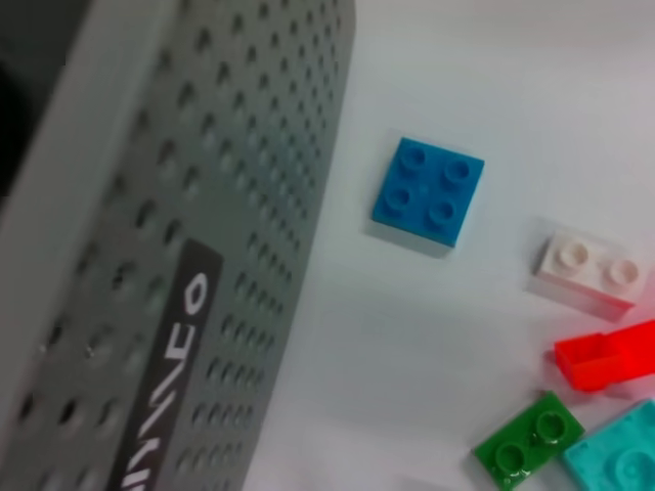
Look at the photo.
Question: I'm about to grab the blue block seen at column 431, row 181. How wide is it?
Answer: 1.2in

